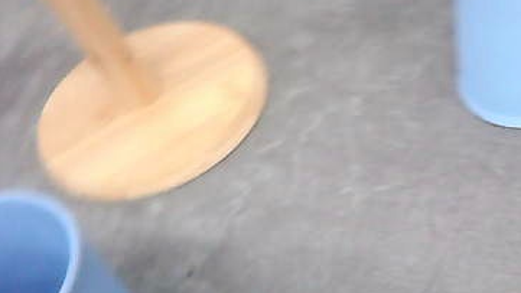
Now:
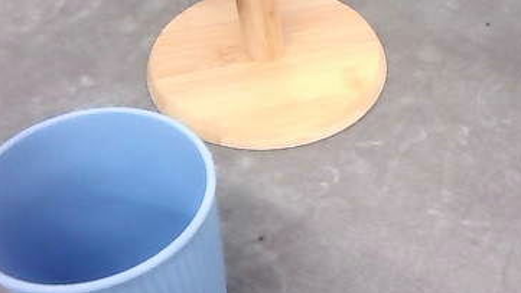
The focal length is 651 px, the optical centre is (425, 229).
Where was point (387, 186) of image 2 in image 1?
[297, 182]
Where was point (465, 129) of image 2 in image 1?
[356, 99]
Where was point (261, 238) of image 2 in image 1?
[191, 273]
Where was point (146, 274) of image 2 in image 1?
out of view
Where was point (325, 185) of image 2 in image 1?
[237, 201]
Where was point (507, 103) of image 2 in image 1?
[390, 59]
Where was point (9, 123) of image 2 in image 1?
out of view
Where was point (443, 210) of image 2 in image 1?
[356, 184]
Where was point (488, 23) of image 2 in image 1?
out of view
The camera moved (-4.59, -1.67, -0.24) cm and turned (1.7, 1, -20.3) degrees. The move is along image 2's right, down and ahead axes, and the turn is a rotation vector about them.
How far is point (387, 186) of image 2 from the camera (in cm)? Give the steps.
In image 1: (297, 182)
Lens distortion: small
Without the rotation = (297, 182) rotated by (-1.7, -1, 20.3) degrees = (307, 157)
Shift in x = 307 - 387 = -80 px
Pixels from centre = 307 - 425 = -118 px
Depth = (focal length × move right - pixels from centre × move ahead) / shift = (651 × (-4.59) - (-118) × (-0.24)) / (-80) = (-2988.09 - 28.32) / (-80) = -3016.41 / (-80) = 37.7 cm
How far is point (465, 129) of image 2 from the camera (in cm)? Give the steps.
In image 1: (356, 99)
Lens distortion: small
Without the rotation = (356, 99) rotated by (-1.7, -1, 20.3) degrees = (391, 101)
Shift in x = 391 - 465 = -74 px
Pixels from centre = 391 - 425 = -34 px
Depth = (focal length × move right - pixels from centre × move ahead) / shift = (651 × (-4.59) - (-34) × (-0.24)) / (-74) = (-2988.09 - 8.16) / (-74) = -2996.25 / (-74) = 40.5 cm
